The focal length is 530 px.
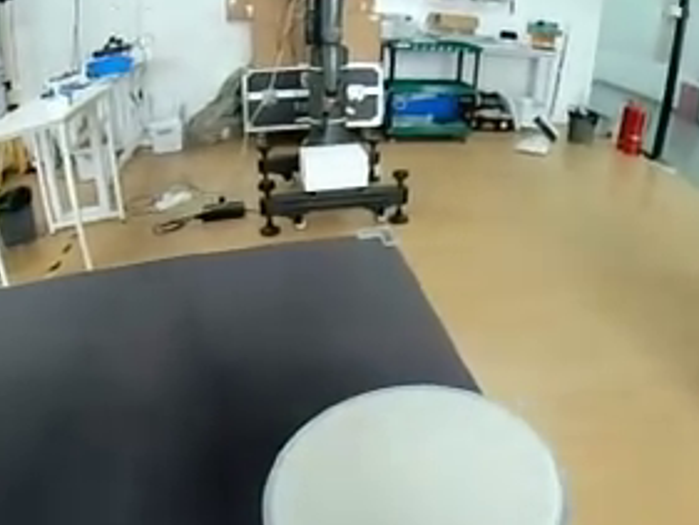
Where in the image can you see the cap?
(419, 518)

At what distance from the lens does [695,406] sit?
1.331 m

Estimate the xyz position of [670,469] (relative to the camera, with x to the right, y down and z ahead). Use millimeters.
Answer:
(848, 536, 1135)

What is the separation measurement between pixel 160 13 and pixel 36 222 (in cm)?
186.7

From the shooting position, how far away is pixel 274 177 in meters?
2.928

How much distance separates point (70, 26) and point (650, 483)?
4.437 metres

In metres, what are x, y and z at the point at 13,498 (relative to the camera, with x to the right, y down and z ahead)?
(-0.239, 0.143, 0.280)

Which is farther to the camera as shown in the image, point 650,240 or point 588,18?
point 588,18

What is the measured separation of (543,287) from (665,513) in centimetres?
107.6

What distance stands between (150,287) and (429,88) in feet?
11.813

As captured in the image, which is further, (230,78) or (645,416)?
(230,78)

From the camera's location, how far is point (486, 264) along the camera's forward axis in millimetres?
2118

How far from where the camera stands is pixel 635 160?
11.589 ft

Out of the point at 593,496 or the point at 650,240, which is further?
the point at 650,240

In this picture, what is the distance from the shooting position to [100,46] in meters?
3.484

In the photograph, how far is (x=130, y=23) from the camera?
346.3 centimetres

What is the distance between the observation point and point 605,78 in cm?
416.3

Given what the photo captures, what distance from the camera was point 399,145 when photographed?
3618 mm
